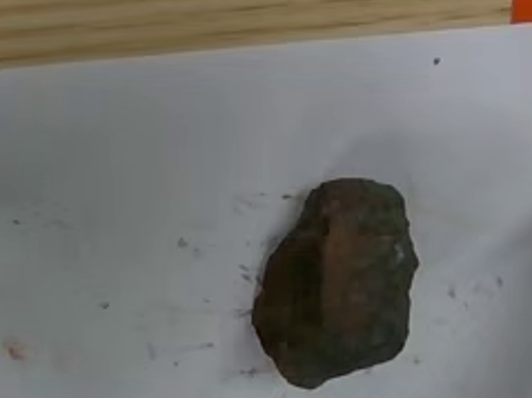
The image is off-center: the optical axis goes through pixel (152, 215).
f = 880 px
- Please state where the dark reddish-brown lumpy rock is relative to the camera as three numbers (x, y, z) in meters, using axes x right, y down, z forward.
= (0.023, 0.009, 0.112)
